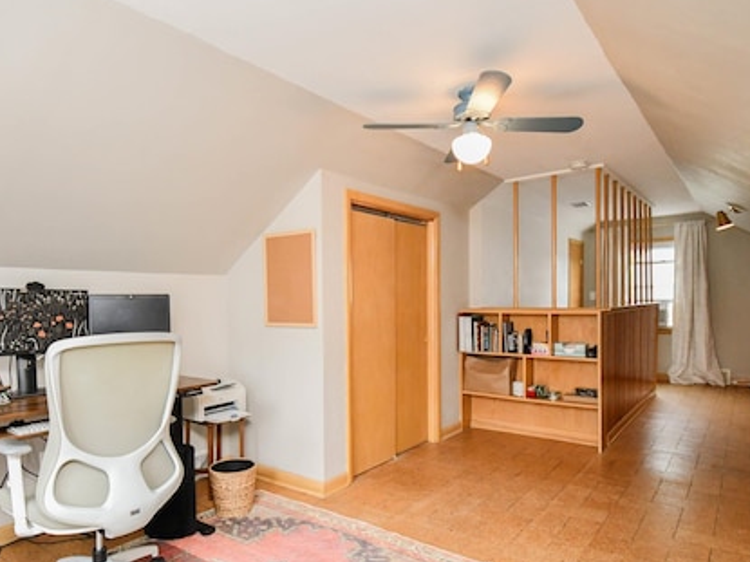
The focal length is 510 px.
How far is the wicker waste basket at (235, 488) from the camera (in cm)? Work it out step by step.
Edge pixels: (232, 458), (232, 518)
Actual size ~ 36.1 cm
Size in pixels = 518 - 458 = 60 px
Depth = focal length * actual size / size in pixels = 510 * 36.1 / 60 = 306.9 cm
